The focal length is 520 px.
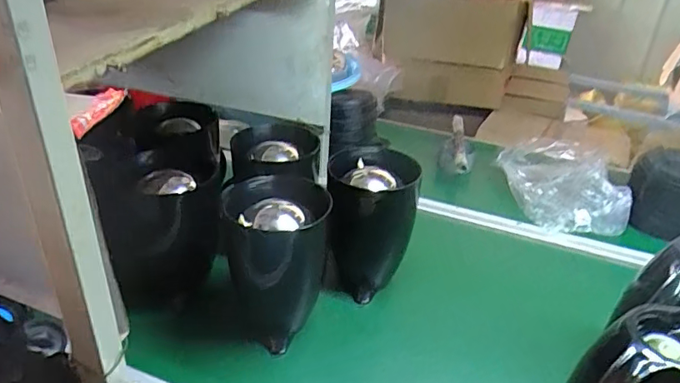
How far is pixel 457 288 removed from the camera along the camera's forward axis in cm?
75.2

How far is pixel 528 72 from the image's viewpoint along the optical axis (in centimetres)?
188.3

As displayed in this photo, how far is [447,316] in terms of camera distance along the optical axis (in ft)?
2.33

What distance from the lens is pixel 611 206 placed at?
36.68 inches

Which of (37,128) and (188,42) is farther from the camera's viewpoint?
(188,42)

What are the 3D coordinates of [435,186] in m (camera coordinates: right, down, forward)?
(0.208, -0.012, 1.136)

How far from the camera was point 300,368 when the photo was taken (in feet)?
2.14

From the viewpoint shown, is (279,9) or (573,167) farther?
(573,167)

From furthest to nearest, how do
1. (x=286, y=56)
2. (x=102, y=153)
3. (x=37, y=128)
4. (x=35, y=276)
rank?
(x=286, y=56), (x=102, y=153), (x=35, y=276), (x=37, y=128)

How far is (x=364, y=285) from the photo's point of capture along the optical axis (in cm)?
76.3

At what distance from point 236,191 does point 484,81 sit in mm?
1227

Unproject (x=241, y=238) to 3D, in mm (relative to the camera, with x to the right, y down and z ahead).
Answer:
(-134, 64, 705)

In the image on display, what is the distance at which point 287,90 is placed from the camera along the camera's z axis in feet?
3.40

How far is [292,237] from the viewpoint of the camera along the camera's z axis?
691 mm

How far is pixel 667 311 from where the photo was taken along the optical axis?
1.552ft

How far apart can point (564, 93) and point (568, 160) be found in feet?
3.27

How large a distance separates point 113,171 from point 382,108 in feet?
3.83

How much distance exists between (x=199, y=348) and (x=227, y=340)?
3.5 centimetres

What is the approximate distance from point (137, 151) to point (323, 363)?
0.38 m

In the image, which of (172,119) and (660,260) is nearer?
(660,260)

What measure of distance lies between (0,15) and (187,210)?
0.35 m

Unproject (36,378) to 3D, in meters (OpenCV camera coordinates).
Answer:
(-0.346, 0.213, 0.593)

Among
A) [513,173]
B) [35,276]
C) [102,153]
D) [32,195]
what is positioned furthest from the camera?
[513,173]
